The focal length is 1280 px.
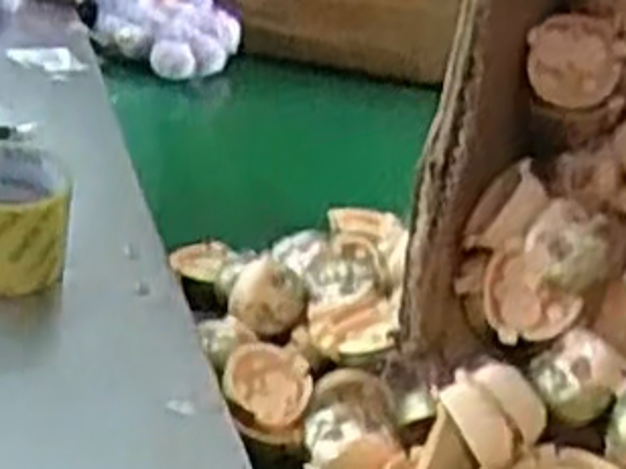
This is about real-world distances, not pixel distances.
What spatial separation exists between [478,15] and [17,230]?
0.878 ft

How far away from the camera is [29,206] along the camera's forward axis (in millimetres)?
700

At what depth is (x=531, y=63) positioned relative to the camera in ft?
2.312

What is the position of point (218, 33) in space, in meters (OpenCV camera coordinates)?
(-0.083, -0.174, 1.123)

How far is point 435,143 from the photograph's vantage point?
25.25 inches

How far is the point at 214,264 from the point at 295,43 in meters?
0.431

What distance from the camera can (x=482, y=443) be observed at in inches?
23.35

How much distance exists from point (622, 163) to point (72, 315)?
1.067 ft

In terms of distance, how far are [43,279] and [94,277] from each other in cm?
8.2

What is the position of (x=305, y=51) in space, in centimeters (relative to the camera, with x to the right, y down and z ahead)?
(-0.9, -16.6, 119.7)

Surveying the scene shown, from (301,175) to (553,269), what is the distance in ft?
2.097

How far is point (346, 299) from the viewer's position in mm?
766

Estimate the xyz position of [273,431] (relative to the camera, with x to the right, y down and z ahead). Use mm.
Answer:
(-21, 103, 665)

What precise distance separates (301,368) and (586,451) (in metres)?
0.159

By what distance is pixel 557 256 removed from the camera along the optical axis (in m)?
0.640

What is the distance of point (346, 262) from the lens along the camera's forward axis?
31.01 inches

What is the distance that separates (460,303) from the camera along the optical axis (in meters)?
0.672

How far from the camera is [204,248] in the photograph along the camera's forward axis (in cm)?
82.8
